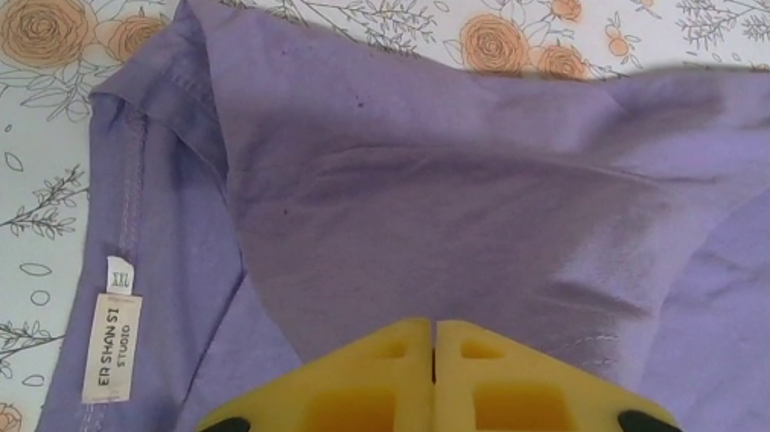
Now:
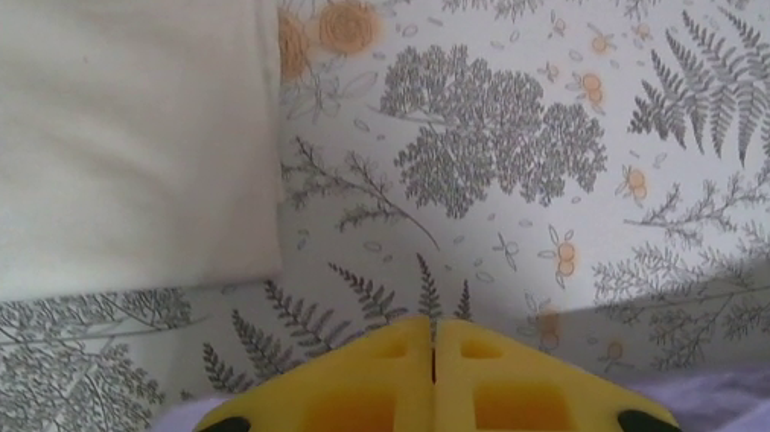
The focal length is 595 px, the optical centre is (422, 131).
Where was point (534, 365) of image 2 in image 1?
on the gripper
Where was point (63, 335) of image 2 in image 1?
out of view
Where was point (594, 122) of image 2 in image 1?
out of view
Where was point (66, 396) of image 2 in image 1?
out of view
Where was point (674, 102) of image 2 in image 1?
out of view
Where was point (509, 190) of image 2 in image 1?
out of view
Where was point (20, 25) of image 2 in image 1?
out of view
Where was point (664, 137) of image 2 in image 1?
out of view
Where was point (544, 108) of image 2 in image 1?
out of view
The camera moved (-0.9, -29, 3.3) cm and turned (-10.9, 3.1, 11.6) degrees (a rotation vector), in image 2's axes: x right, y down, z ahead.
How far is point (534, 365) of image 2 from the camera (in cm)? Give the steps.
Same point in image 1: it moves with the camera, so can't triangulate
Estimated depth ~ 7.4 cm
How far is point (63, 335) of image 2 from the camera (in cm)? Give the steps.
Same point in image 1: out of view, so can't triangulate
Estimated depth ~ 24.4 cm
